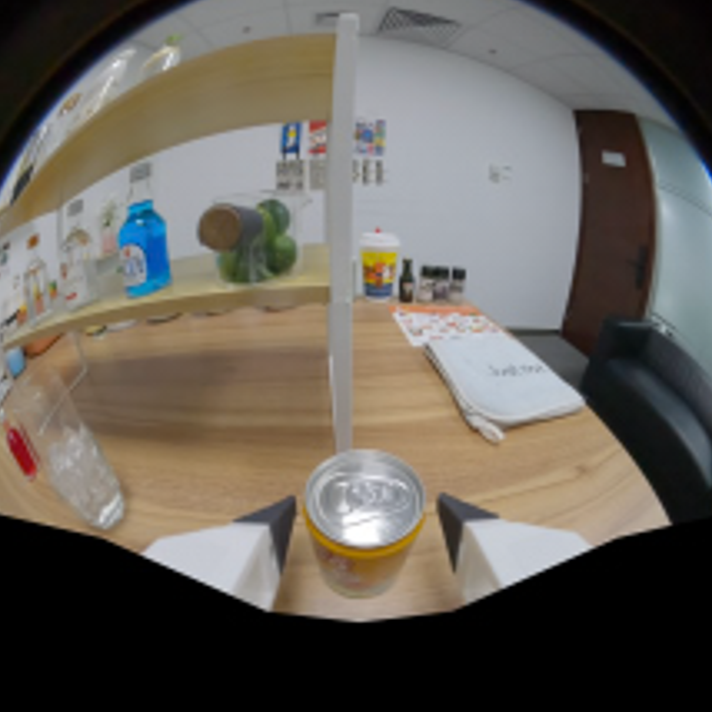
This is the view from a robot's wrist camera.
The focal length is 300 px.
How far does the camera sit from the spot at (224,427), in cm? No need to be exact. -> 28
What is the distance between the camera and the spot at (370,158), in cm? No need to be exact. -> 158
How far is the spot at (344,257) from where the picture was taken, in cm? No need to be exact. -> 15
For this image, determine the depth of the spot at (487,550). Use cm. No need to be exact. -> 7
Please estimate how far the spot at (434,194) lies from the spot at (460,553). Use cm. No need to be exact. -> 209
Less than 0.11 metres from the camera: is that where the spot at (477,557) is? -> Yes.
